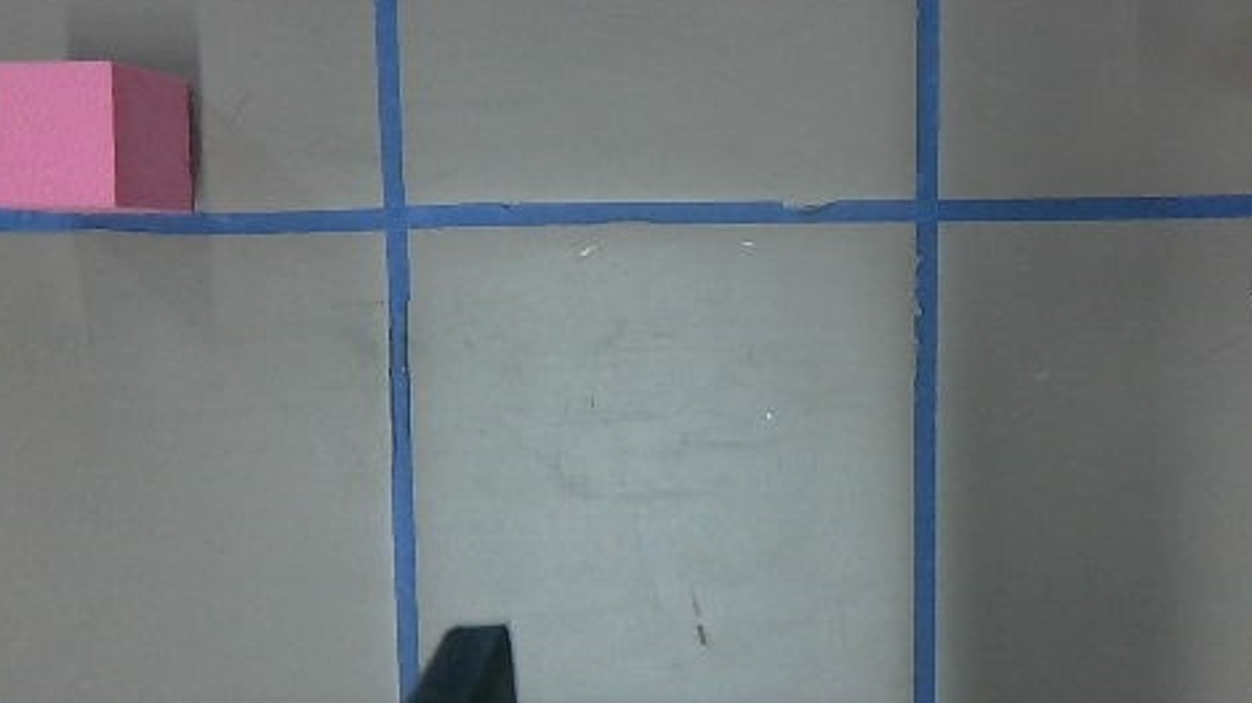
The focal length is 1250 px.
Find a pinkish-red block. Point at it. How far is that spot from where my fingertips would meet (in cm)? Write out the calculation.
Where the fingertips would meet: pixel (889, 642), depth ≈ 15.9 cm
Pinkish-red block: pixel (75, 131), depth ≈ 51.0 cm
Forward = object depth − fingertip depth = 51.0 − 15.9 = 35.1 cm
Right of the fingertips ≈ -30.8 cm
Down from the fingertips ≈ -12.4 cm
Total distance = √(forward² + right² + down²) = √(35.1² + (-30.8)² + (-12.4)²) = 48.3 cm
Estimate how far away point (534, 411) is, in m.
0.570
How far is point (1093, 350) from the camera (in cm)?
55.4
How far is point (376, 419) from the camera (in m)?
0.574
